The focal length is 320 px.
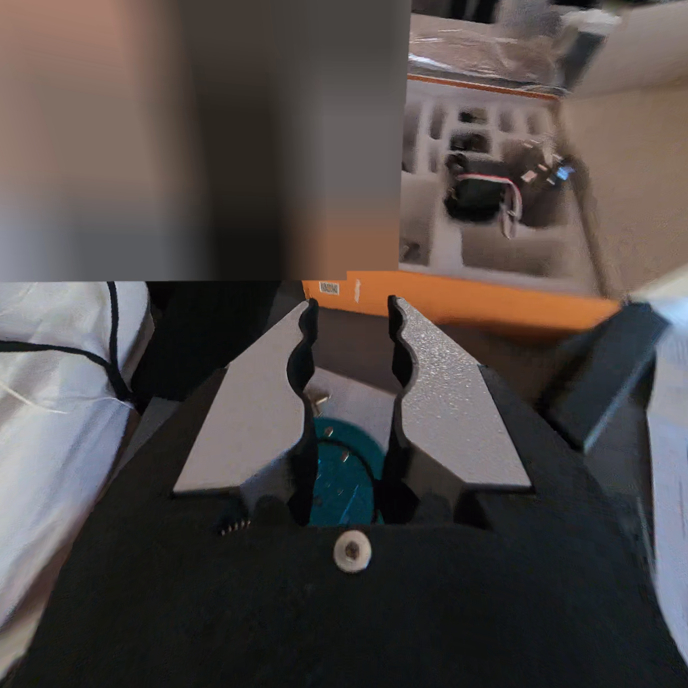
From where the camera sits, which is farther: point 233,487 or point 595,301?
point 595,301

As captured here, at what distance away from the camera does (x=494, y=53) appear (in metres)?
0.61

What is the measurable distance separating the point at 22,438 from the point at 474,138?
540 millimetres

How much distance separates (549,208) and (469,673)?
0.42 meters

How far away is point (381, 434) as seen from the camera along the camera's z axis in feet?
0.97

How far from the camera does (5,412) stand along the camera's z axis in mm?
235

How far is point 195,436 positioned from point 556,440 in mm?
82

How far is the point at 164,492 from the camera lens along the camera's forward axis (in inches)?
2.58

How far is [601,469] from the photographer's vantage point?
0.29m

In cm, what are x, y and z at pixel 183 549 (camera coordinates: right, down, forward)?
(-2.7, 3.4, 5.6)

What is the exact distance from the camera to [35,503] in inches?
10.27

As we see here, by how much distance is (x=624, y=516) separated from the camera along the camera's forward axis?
0.779 feet

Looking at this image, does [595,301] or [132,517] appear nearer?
[132,517]

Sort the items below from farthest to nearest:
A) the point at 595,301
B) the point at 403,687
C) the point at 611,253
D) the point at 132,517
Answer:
the point at 611,253
the point at 595,301
the point at 132,517
the point at 403,687

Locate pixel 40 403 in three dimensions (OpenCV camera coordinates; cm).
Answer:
(-22.4, 4.3, 25.1)

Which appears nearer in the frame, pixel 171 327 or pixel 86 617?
pixel 86 617

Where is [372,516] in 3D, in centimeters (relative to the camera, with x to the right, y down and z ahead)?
(2.2, 12.6, 24.1)

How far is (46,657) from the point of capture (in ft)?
0.15

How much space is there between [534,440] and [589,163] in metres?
0.42

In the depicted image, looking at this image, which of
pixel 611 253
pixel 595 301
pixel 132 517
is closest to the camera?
pixel 132 517

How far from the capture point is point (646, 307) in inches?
12.25

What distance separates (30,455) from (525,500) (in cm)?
33.9

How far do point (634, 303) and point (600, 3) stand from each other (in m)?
3.52
